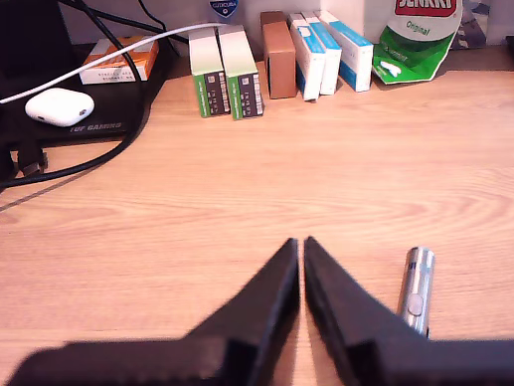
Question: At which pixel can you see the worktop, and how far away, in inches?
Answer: <358, 168>, 15 inches

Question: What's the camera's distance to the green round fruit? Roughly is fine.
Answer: This photo doesn't show any green round fruit.

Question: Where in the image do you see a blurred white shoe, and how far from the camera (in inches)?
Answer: I can't find the blurred white shoe in this picture.

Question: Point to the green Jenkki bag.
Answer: <417, 43>

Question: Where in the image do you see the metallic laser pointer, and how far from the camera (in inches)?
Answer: <417, 289>, 10 inches

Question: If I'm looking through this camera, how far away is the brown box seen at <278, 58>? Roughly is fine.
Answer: The estimated depth of the brown box seen at <278, 58> from the camera is 18 inches.

